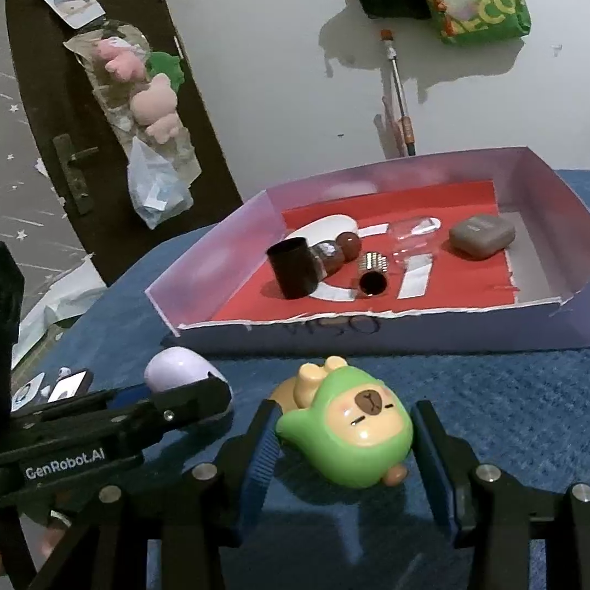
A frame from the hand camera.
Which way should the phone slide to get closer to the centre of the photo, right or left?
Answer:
right
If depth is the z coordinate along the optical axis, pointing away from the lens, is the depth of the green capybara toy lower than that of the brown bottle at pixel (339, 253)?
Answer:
yes
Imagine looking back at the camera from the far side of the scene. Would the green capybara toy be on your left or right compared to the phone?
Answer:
left
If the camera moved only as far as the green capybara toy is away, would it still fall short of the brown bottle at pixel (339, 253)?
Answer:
yes
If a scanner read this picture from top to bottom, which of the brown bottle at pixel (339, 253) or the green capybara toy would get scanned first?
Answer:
the brown bottle
